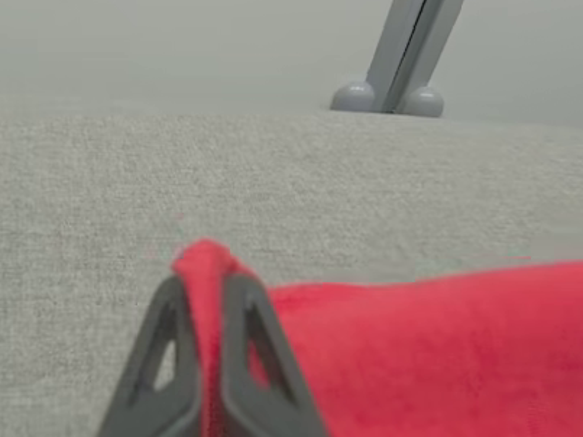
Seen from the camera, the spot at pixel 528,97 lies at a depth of 28.2 in.
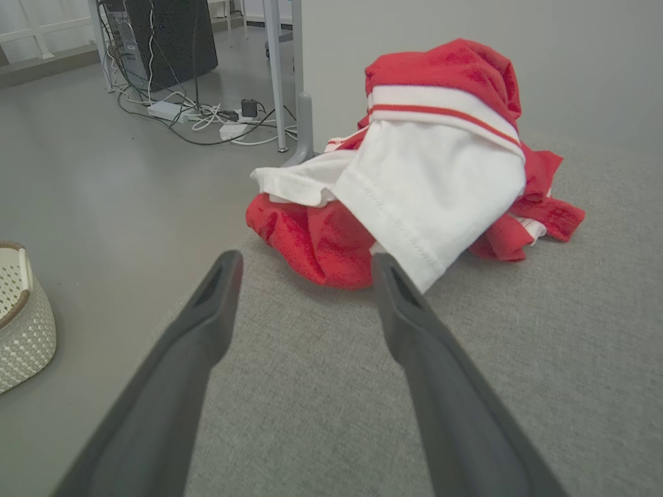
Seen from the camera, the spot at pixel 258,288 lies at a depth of 9.0 in.
